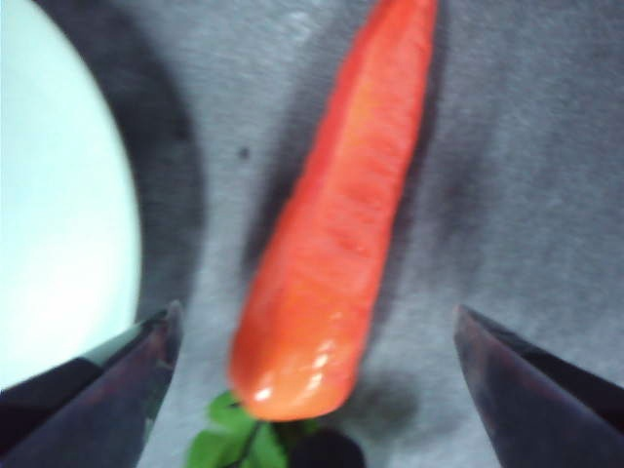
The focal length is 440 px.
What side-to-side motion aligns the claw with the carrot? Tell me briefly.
Roughly 5 mm to the right for the carrot.
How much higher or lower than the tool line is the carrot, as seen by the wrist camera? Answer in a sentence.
Move 27 mm up.
